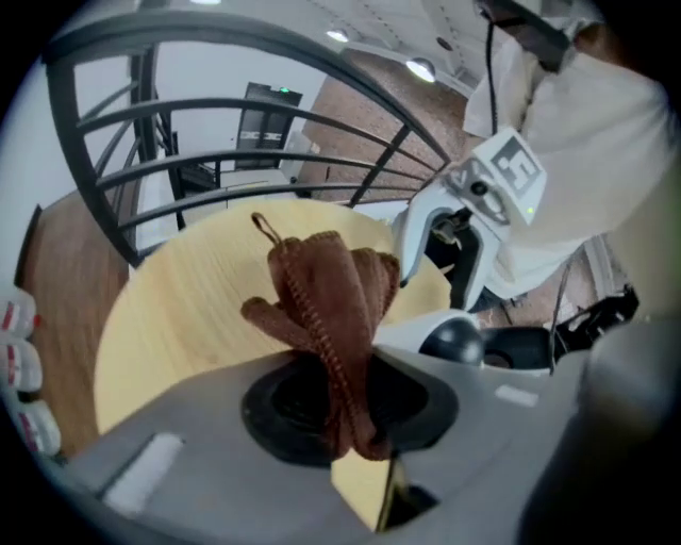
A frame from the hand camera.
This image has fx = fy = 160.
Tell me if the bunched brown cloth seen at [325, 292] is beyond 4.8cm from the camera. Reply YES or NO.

YES

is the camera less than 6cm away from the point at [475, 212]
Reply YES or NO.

NO

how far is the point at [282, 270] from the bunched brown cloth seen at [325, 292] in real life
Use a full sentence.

The 3D distance between the bunched brown cloth seen at [325, 292] and the point at [282, 270] comes to 2.8cm.

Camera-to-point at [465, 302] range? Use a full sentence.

The distance between the lens and the point at [465, 302] is 17.1cm.

